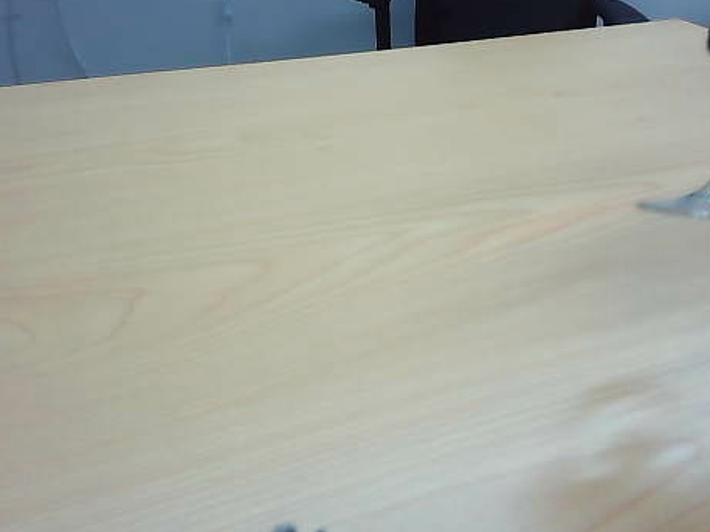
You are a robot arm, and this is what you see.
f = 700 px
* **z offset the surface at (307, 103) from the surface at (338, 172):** 11.9 centimetres
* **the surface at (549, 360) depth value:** 33.8 centimetres
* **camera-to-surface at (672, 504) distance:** 26.7 centimetres
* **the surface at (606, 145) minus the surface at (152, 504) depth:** 29.9 centimetres
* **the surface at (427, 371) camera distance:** 33.0 centimetres
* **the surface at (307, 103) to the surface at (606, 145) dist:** 25.8 centimetres
